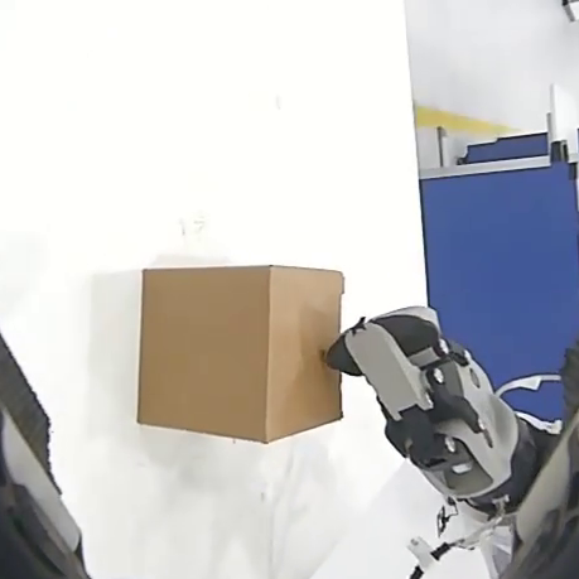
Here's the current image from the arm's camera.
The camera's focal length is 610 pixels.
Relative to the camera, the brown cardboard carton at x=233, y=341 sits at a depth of 11.2 inches.
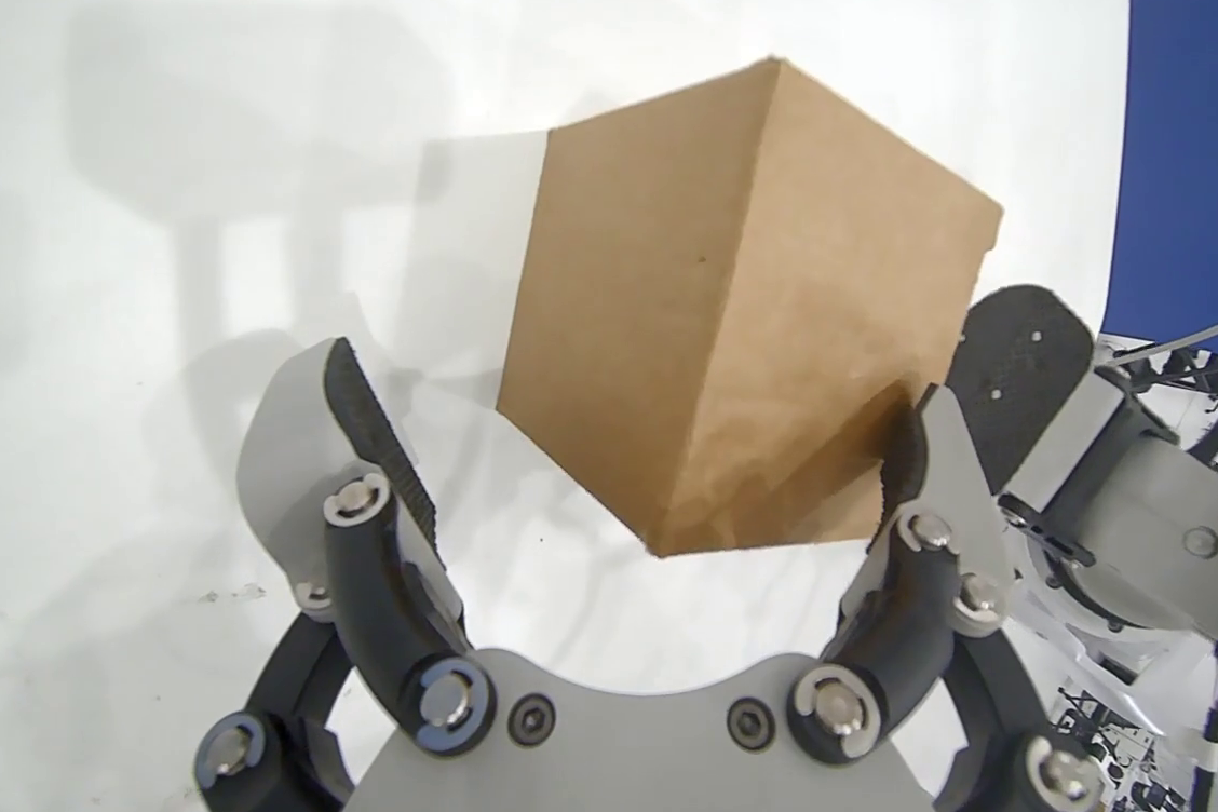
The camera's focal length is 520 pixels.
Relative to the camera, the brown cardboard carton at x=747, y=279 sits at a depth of 3.4 inches.
